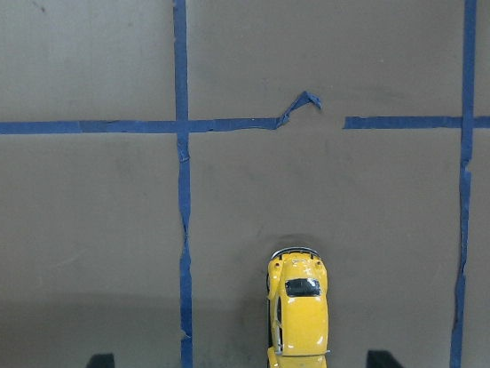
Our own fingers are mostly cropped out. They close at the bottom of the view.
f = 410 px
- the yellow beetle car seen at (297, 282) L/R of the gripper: right
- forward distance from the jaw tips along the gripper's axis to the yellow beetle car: 16.1 centimetres
